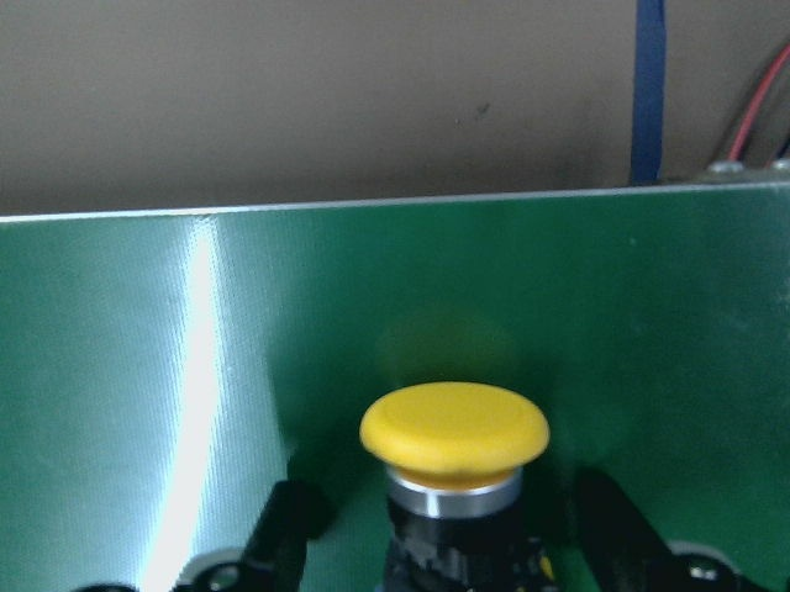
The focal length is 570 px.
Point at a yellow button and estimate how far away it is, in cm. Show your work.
Pixel: (448, 434)
Edge pixels: (361, 435), (548, 435)
Size in the image = 548 - 361 = 187 px
Real size: about 3.9 cm
Distance from the camera = focal length * real size / size in the image = 570 * 3.9 / 187 = 11.9 cm
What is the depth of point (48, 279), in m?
0.140
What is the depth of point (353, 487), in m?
0.143
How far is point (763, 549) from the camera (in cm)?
14.1
